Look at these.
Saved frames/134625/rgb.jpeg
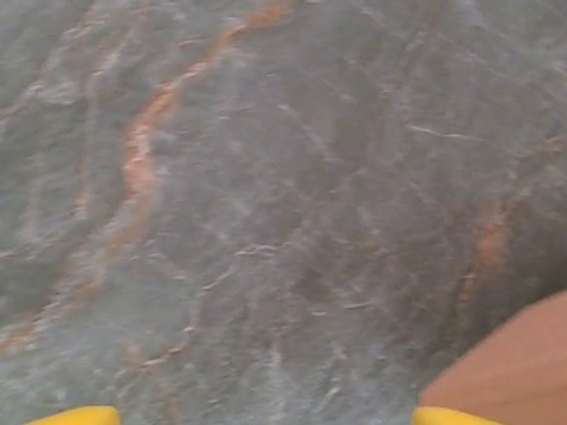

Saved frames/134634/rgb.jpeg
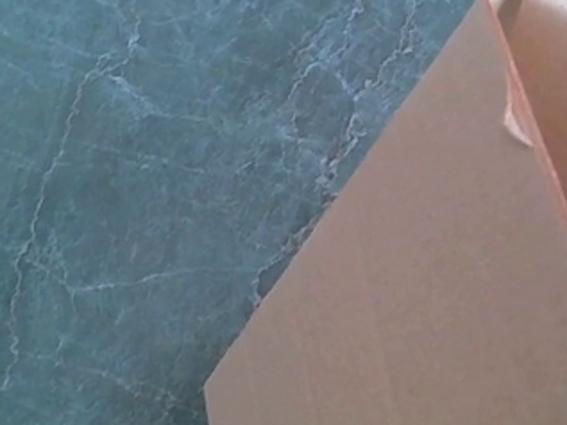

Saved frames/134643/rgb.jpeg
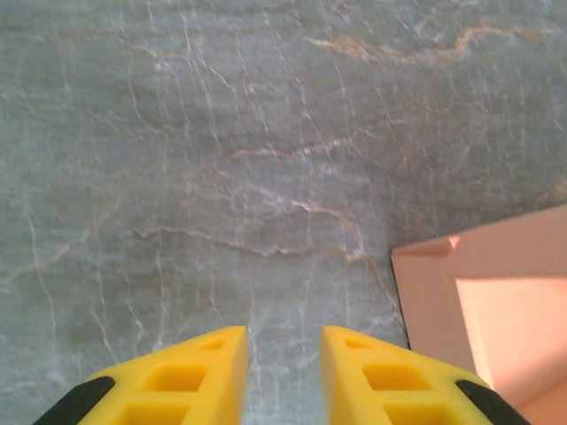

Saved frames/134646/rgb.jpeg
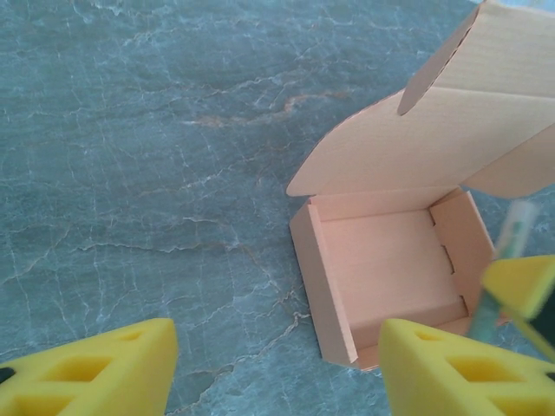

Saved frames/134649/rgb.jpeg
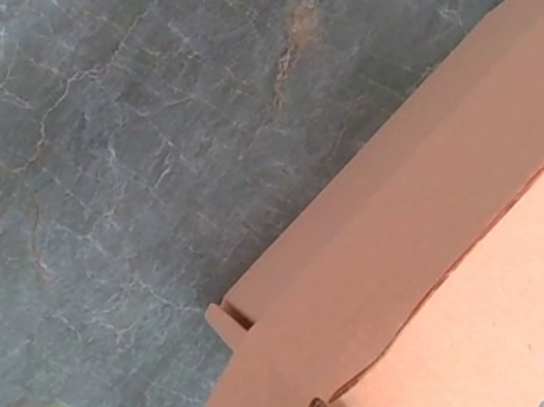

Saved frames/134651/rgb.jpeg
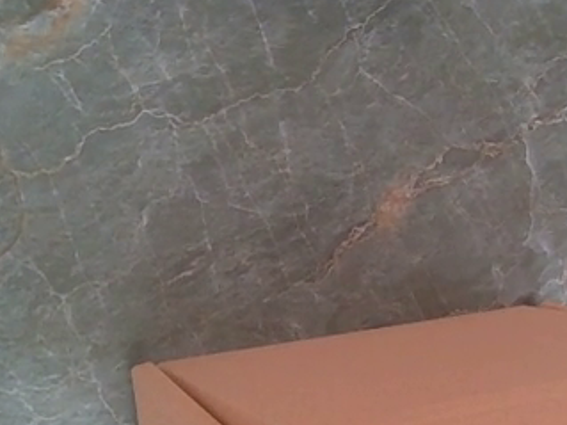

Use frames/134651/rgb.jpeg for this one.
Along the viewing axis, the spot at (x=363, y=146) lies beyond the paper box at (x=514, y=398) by 0.096 m.
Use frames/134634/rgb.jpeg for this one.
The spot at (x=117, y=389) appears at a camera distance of 0.148 m.
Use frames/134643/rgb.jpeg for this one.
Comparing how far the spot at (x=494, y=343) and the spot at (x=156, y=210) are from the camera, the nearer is the spot at (x=156, y=210).
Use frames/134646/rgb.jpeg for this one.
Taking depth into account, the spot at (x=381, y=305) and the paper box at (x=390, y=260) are 0.040 m apart.
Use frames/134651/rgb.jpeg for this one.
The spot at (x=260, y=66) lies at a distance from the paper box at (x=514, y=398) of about 0.125 m.
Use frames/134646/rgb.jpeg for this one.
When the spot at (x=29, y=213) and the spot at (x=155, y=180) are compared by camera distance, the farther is the spot at (x=155, y=180).
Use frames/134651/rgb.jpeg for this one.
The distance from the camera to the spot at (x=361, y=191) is 0.228 m.
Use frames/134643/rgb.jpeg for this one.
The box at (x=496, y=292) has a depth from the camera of 0.189 m.
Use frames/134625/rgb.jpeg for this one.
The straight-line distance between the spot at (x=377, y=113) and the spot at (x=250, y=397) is 0.092 m.
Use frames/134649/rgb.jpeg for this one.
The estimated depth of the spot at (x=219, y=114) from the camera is 0.232 m.
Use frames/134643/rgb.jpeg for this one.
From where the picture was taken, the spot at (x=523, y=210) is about 0.207 m away.
